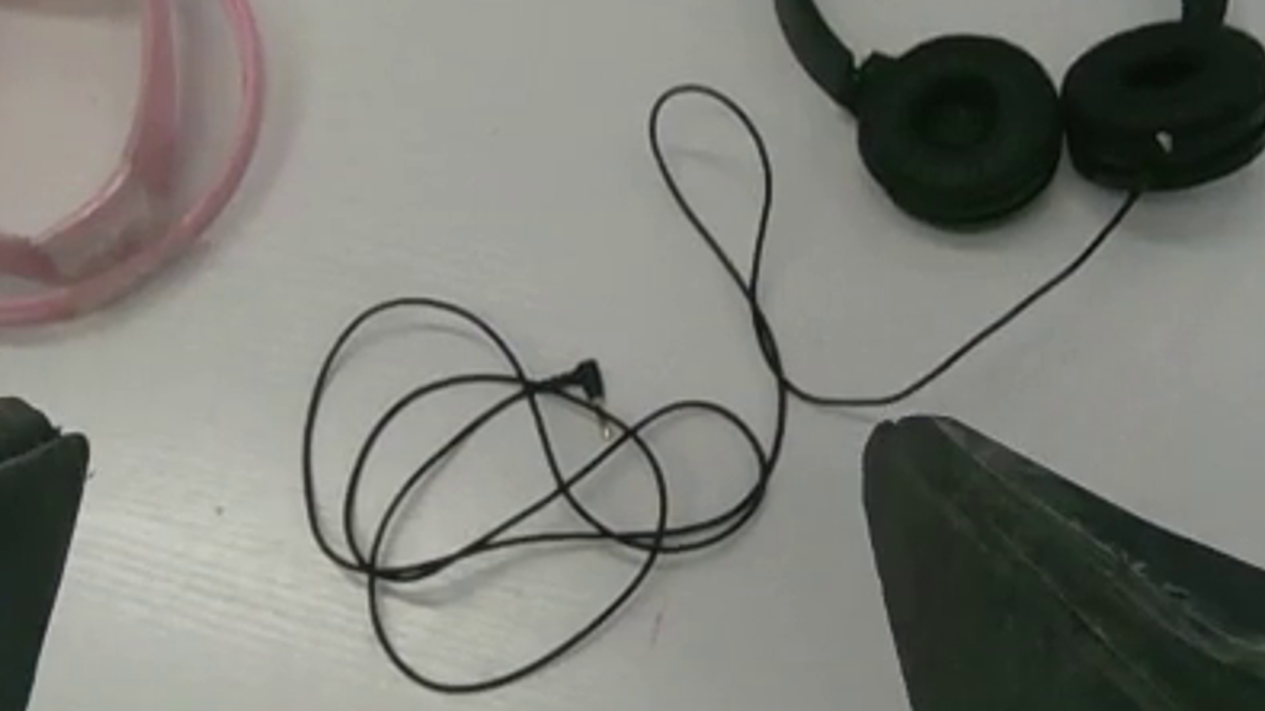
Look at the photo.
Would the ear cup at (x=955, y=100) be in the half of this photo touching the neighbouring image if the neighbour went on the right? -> yes
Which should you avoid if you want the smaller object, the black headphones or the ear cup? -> the black headphones
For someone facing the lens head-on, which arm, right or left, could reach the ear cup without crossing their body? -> left
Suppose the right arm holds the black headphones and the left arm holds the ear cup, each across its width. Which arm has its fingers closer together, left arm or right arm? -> left arm
